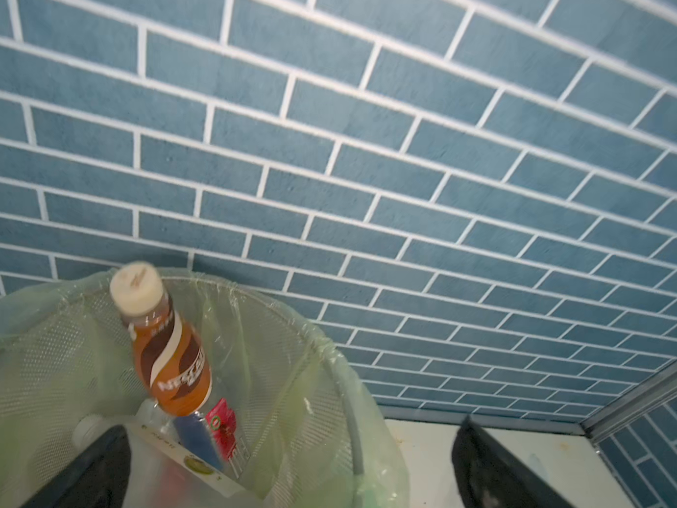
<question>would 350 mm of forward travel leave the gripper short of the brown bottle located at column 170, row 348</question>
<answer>no</answer>
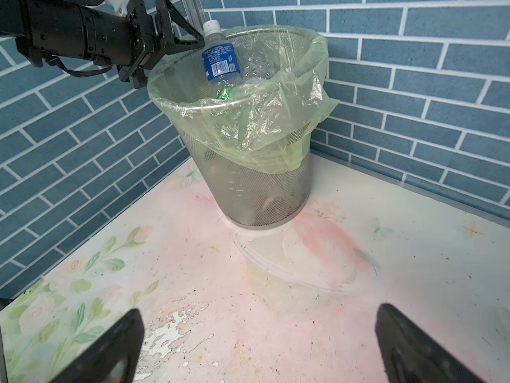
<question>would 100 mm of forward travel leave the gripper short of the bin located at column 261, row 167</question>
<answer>yes</answer>
